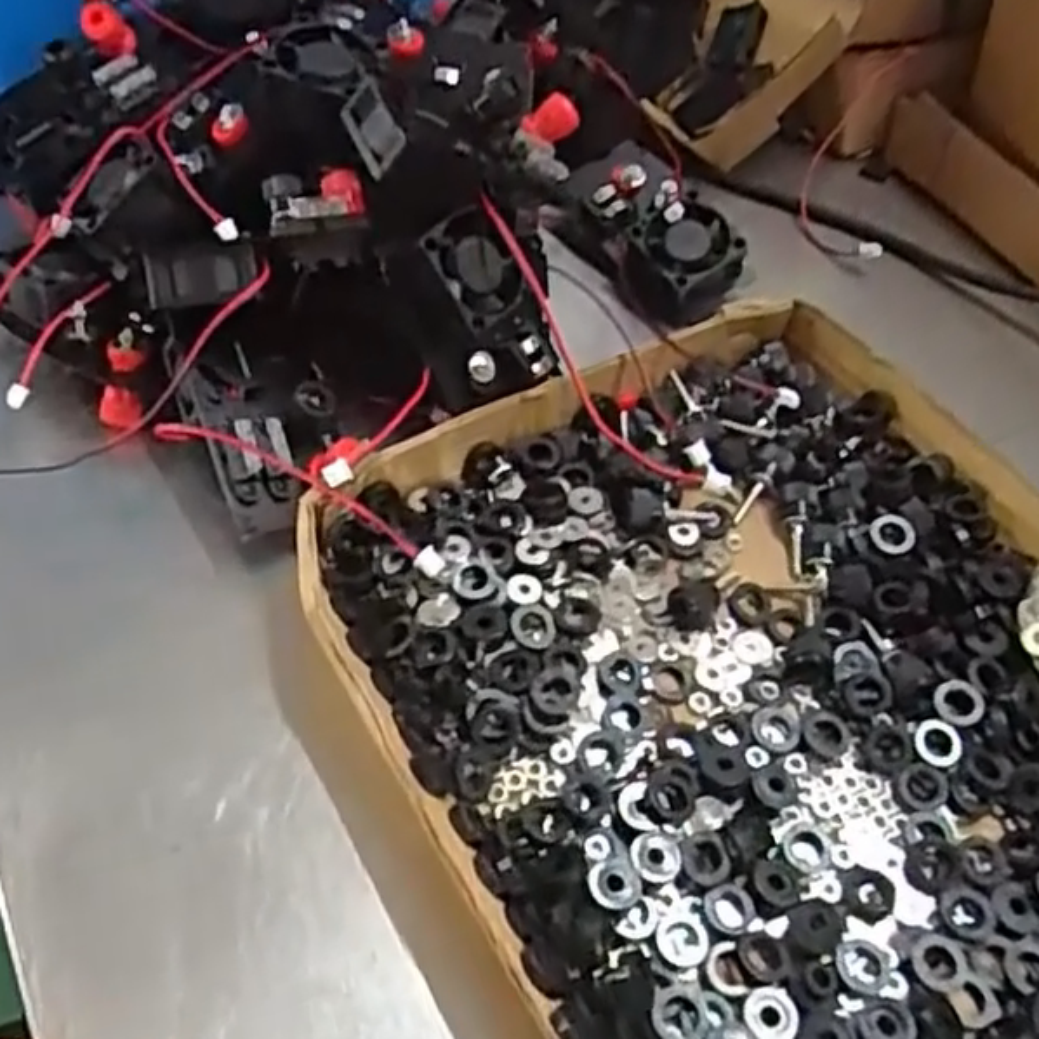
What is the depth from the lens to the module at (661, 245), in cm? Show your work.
Edges: (572, 171), (720, 308)
Actual size across the line of sight ≈ 9.1 cm
Size in pixels = √((720 - 572)² + (308 - 171)²) = 202 px
Focal length ≈ 1070 px
Distance = focal length · actual size / size in pixels = 1070 · 9.1 / 202 = 48.2 cm
